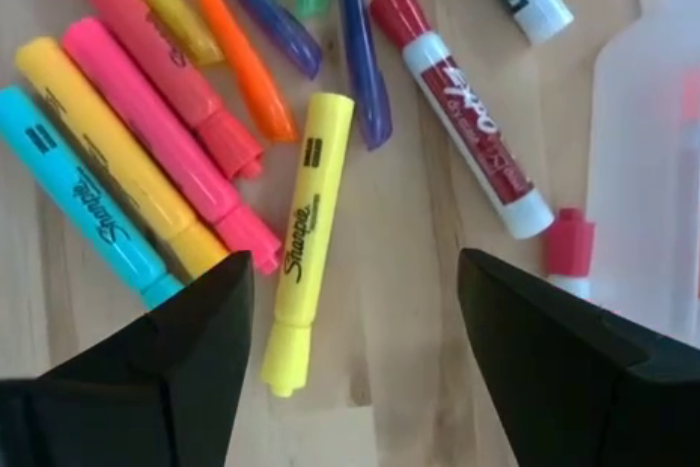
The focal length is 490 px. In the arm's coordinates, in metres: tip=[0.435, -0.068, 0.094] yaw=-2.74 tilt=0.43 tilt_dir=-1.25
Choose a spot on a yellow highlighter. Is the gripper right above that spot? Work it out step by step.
Yellow highlighter: at (306, 238)
Spot straight below the gripper: (335, 251)
Offset right in the picture ≈ -0.012 m
Offset up in the picture ≈ 0.006 m
Picture right, in the arm's axes = (cos(yaw), sin(yaw)) = (cos(-2.74), sin(-2.74)) = (-0.920, -0.391)
Picture up, in the arm's axes = (-sin(yaw), cos(yaw)) = (0.391, -0.920)
Move = offset right × picture right + offset up × picture up = -0.012 × (-0.920, -0.391) + 0.006 × (0.391, -0.920) = (0.013, -0.001) m
Goal = tip + move = (0.435, -0.068) + (0.013, -0.001) = (0.448, -0.069) m
Distance to move = √(0.013² + (-0.001)²) = 0.013 m
Lined up (within 0.02 m)? 0.013 < 0.02, so yes
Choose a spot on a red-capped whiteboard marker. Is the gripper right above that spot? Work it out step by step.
Red-capped whiteboard marker: at (465, 106)
Spot straight below the gripper: (335, 251)
Offset right in the picture ≈ 0.052 m
Offset up in the picture ≈ 0.059 m
Picture right, in the arm's axes = (cos(yaw), sin(yaw)) = (cos(-2.74), sin(-2.74)) = (-0.920, -0.391)
Picture up, in the arm's axes = (-sin(yaw), cos(yaw)) = (0.391, -0.920)
Move = offset right × picture right + offset up × picture up = 0.052 × (-0.920, -0.391) + 0.059 × (0.391, -0.920) = (-0.025, -0.075) m
Goal = tip + move = (0.435, -0.068) + (-0.025, -0.075) = (0.410, -0.143) m
Distance to move = √((-0.025)² + (-0.075)²) = 0.079 m
Lined up (within 0.02 m)? 0.079 ≥ 0.02, so no
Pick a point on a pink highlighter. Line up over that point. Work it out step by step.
Pink highlighter: at (164, 136)
Spot straight below the gripper: (335, 251)
Offset right in the picture ≈ -0.066 m
Offset up in the picture ≈ 0.046 m
Picture right, in the arm's axes = (cos(yaw), sin(yaw)) = (cos(-2.74), sin(-2.74)) = (-0.920, -0.391)
Picture up, in the arm's axes = (-sin(yaw), cos(yaw)) = (0.391, -0.920)
Move = offset right × picture right + offset up × picture up = -0.066 × (-0.920, -0.391) + 0.046 × (0.391, -0.920) = (0.079, -0.017) m
Goal = tip + move = (0.435, -0.068) + (0.079, -0.017) = (0.514, -0.085) m
Distance to move = √(0.079² + (-0.017)²) = 0.081 m
Lined up already (within 0.02 m)? 0.081 ≥ 0.02, so no
